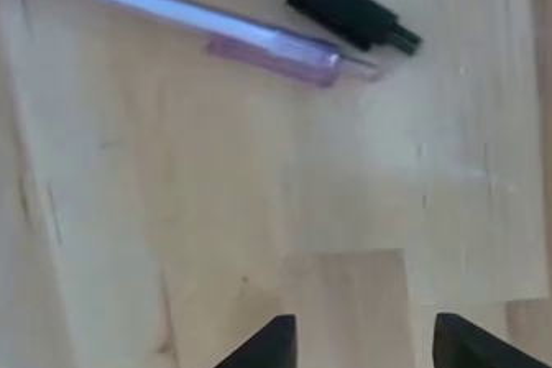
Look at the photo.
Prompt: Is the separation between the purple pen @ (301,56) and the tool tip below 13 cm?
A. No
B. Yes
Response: B.

